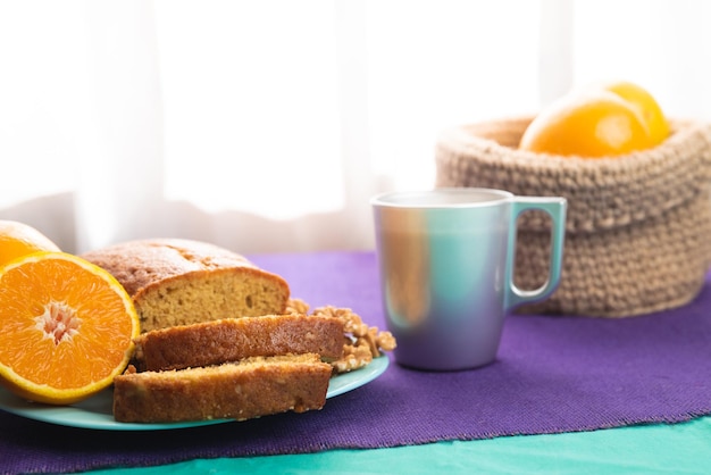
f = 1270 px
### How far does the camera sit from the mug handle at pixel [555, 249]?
Its depth is about 667 millimetres.

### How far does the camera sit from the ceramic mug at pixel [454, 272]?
Its depth is about 627 millimetres.

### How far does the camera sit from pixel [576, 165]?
Its depth is about 707 millimetres.

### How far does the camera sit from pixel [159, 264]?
Its depth is about 611 millimetres.

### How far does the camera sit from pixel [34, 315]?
Its depth is about 550 millimetres.

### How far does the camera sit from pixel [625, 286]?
Its depth is about 730 millimetres.

